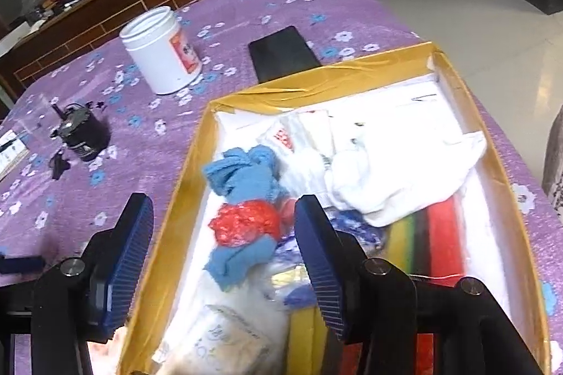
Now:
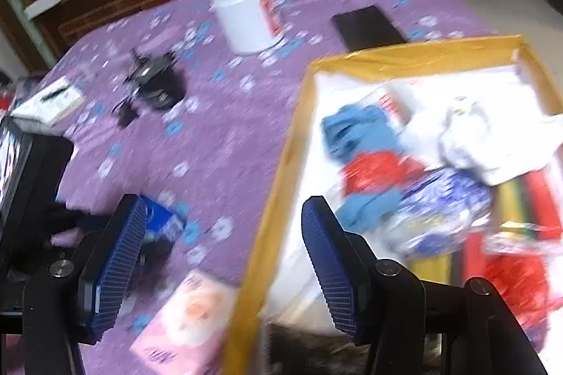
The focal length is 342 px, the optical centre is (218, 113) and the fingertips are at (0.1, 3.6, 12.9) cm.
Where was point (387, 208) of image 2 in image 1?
[258, 259]
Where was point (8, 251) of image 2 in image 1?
out of view
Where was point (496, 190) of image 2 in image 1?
[388, 230]
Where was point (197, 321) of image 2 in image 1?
[100, 356]
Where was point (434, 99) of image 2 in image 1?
[335, 127]
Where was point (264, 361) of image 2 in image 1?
out of view
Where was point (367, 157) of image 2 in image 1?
[233, 208]
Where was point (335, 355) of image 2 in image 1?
out of view
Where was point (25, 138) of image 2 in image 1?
out of view
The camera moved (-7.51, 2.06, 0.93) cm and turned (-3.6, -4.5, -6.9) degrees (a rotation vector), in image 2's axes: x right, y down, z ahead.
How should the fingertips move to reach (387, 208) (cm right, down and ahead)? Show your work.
Same point in image 1: (258, 259)
Lens distortion: too large to triangulate
Depth ≈ 18.3 cm
Right of the camera ≈ 10.2 cm
Down from the camera ≈ 5.8 cm
From the fingertips = (right, down, depth) − fingertips = (10.2, 5.8, 18.3) − (0.1, 3.6, 12.9) = (10.1, 2.2, 5.4) cm
Would closing now pinch that exact spot? no
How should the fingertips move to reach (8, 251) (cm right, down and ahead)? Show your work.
Same point in image 1: out of view, so can't triangulate
Depth ≈ 16.1 cm
Right of the camera ≈ -12.4 cm
Down from the camera ≈ 8.1 cm
From the fingertips = (right, down, depth) − fingertips = (-12.4, 8.1, 16.1) − (0.1, 3.6, 12.9) = (-12.5, 4.5, 3.2) cm
Would closing now pinch that exact spot? no
